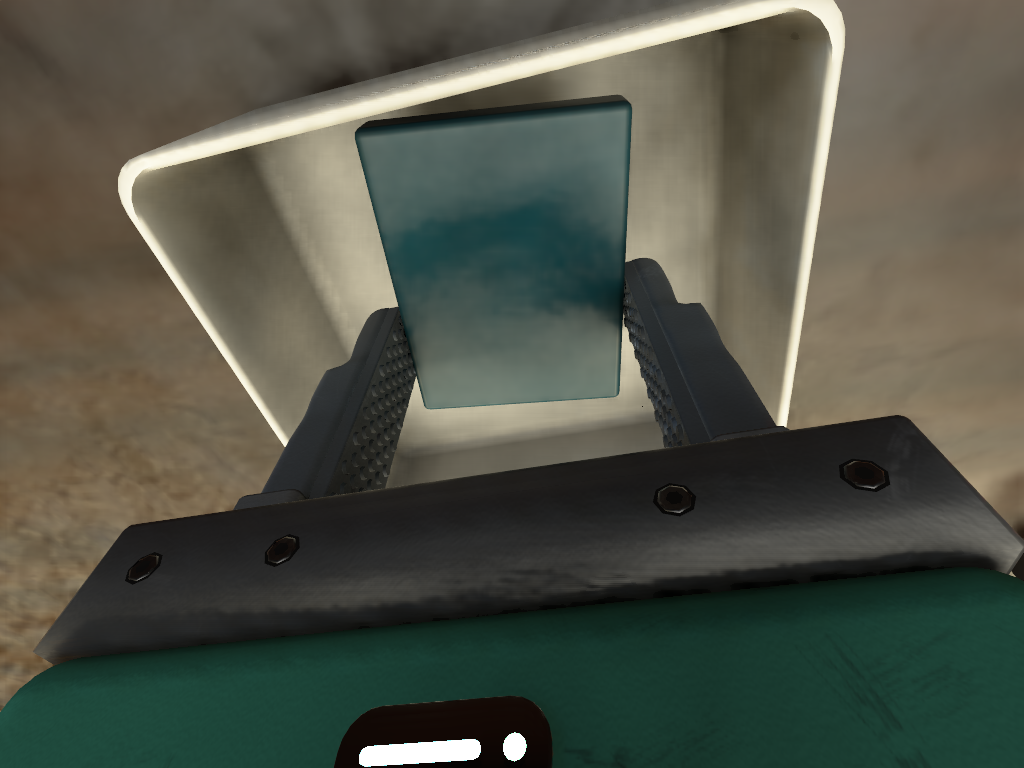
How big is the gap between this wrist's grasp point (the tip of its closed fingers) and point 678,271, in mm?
61

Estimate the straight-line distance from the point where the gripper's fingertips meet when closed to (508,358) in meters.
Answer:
0.01

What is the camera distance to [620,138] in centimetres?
11.1

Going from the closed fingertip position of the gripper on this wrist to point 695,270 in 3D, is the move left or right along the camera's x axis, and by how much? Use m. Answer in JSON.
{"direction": "right", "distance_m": 0.062}

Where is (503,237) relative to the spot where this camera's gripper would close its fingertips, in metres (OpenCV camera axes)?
(-0.003, -0.015, -0.027)

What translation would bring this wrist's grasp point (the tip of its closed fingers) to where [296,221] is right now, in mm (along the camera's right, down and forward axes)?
(-69, -31, 8)

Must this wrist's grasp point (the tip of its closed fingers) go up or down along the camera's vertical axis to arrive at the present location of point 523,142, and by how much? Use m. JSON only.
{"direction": "up", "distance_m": 0.033}

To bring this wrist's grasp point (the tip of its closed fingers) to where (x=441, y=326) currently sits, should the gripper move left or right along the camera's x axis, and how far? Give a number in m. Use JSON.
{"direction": "left", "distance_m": 0.020}

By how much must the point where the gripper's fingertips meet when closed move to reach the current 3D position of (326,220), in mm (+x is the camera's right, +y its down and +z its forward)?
(-60, -31, 9)

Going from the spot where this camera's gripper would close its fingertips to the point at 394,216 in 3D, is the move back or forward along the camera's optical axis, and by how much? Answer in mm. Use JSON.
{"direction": "back", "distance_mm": 29}

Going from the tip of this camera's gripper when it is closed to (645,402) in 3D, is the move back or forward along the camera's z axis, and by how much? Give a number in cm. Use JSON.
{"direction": "forward", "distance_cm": 5.3}

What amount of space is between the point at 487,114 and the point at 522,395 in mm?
78

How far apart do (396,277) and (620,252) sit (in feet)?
0.19

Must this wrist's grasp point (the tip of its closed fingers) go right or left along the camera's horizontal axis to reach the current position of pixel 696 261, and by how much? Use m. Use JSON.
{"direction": "right", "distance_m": 0.061}

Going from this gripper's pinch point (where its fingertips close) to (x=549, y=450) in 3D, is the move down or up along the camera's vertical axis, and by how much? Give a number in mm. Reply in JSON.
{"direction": "down", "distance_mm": 48}

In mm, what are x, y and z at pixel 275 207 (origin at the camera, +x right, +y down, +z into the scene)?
(-73, -54, 154)

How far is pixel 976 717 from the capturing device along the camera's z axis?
37 mm

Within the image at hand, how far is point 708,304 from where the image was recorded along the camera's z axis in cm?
17.6

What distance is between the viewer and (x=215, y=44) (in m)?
0.14
